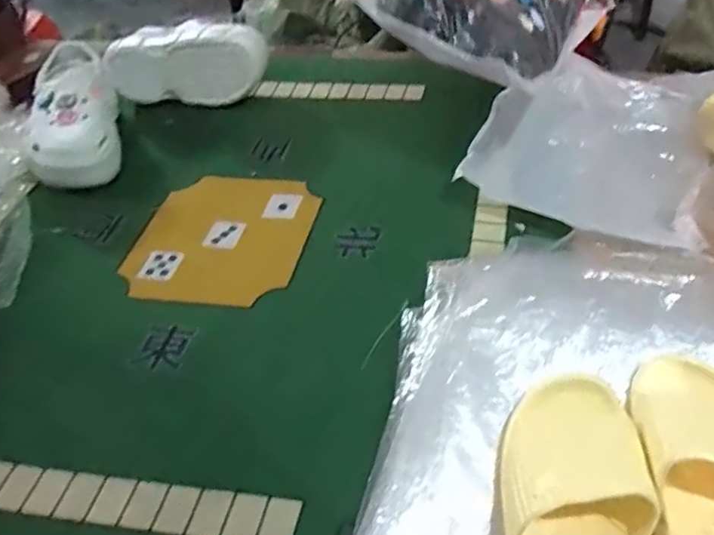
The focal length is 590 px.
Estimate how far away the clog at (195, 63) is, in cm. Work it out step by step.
Endpoints: (102, 59), (267, 66)
True size ≈ 26.1 cm
Size in the image = √((267 − 102)² + (66 − 59)²) = 165 px
Depth = focal length × true size / size in the image = 590 × 26.1 / 165 = 93.3 cm
